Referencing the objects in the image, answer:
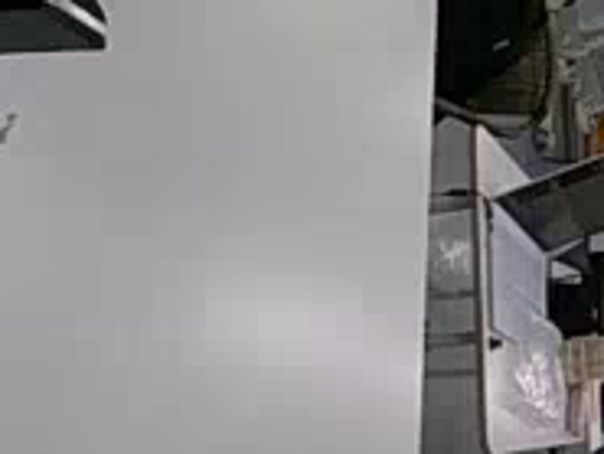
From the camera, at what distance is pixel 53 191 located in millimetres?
359

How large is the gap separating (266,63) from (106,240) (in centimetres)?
19.9

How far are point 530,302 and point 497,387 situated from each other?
0.25 metres

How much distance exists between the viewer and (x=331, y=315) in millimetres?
548

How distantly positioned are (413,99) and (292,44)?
0.21 meters

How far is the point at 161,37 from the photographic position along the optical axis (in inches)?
17.14

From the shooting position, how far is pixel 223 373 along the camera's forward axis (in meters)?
0.44

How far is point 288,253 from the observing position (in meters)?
0.51

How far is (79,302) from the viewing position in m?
0.36

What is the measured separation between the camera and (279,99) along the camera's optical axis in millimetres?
527

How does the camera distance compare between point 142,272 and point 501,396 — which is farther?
point 501,396

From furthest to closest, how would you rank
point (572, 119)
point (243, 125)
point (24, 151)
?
1. point (572, 119)
2. point (243, 125)
3. point (24, 151)

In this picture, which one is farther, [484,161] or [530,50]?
[530,50]

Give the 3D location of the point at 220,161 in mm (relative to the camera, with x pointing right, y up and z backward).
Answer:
(-48, 40, -463)

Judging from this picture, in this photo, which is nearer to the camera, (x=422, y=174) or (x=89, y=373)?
(x=89, y=373)

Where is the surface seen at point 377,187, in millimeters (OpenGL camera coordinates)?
(69, 35, -638)

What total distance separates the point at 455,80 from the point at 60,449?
4.482 ft

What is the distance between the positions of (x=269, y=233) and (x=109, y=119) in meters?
0.14

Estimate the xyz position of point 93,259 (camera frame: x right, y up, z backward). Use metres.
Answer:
(-0.099, -0.017, -0.371)

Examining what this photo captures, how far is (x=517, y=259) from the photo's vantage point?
1349mm

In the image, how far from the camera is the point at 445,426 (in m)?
2.81

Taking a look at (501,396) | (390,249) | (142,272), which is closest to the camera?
(142,272)

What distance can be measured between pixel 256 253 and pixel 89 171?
0.439ft
